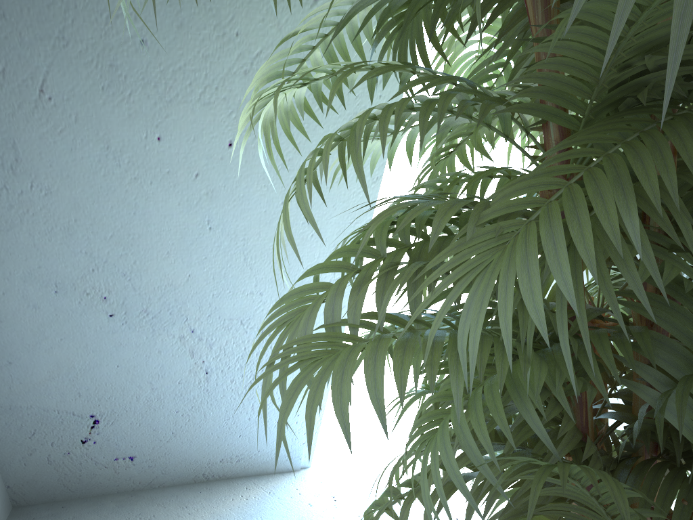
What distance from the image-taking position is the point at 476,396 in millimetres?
532

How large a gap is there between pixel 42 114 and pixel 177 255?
49cm

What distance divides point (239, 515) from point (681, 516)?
186 centimetres

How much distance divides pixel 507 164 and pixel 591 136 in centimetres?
66

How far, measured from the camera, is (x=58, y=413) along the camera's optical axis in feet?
6.28

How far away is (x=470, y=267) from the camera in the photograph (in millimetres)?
439

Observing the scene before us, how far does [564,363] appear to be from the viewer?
1.70 feet

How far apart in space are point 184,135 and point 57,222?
389 mm

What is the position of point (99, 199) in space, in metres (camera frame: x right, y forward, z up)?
(-0.59, 1.44, 0.15)

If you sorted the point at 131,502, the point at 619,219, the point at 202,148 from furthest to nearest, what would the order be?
1. the point at 131,502
2. the point at 202,148
3. the point at 619,219

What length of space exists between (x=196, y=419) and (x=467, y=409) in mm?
1629

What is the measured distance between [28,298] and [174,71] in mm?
757

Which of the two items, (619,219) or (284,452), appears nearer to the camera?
(619,219)

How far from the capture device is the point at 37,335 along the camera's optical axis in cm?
168

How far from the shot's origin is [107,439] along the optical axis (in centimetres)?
206

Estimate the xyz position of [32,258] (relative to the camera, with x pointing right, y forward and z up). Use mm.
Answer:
(-787, 1506, 4)

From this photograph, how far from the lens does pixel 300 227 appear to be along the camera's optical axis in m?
1.65

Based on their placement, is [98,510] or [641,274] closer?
[641,274]

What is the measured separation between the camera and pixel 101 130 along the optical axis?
1.33 meters

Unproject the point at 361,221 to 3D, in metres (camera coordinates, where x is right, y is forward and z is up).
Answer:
(0.04, 1.69, 0.11)

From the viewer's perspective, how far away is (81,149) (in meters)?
1.35

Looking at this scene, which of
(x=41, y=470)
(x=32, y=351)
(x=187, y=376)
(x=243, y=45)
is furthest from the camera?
(x=41, y=470)

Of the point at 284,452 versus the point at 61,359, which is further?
the point at 284,452
